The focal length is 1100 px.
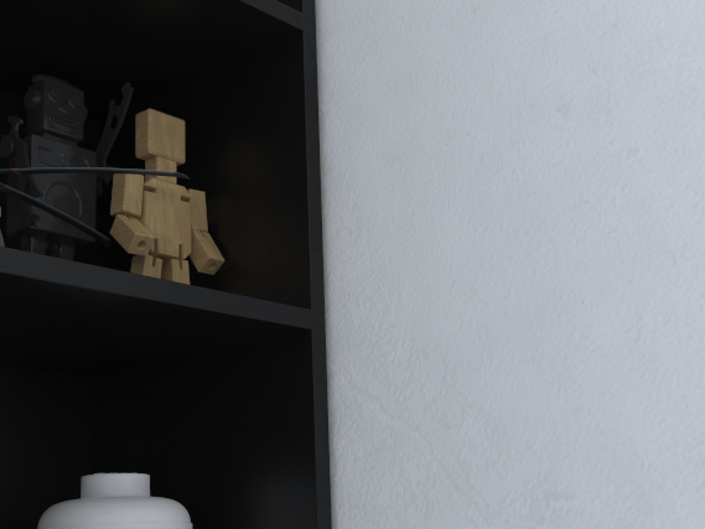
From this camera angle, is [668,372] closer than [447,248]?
Yes

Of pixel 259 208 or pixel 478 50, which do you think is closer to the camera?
pixel 478 50

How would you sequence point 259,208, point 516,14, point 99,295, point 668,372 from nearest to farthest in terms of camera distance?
point 668,372 → point 99,295 → point 516,14 → point 259,208

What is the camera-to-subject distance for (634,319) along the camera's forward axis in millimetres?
847

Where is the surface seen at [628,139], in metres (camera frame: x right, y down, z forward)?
(0.22, -0.10, 0.88)

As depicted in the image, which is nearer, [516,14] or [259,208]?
[516,14]

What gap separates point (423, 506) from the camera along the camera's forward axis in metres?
0.95

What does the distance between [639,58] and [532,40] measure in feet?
0.36

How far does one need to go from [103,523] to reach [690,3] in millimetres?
650

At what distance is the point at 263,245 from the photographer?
3.62 feet

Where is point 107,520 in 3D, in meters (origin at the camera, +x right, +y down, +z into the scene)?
(-0.21, 0.22, 0.95)

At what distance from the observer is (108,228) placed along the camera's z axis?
128 cm

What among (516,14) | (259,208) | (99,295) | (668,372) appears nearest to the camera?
(668,372)

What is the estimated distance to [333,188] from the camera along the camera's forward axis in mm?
1088

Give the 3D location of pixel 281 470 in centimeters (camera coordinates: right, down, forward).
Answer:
(-7, 19, 103)

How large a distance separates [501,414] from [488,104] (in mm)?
276

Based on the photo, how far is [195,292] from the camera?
36.9 inches

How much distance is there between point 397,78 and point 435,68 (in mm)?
46

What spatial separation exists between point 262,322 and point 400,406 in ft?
0.48

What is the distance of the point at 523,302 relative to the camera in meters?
0.92

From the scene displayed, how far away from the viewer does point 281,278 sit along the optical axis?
42.4 inches

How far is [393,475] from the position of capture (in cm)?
98

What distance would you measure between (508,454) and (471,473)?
4 centimetres
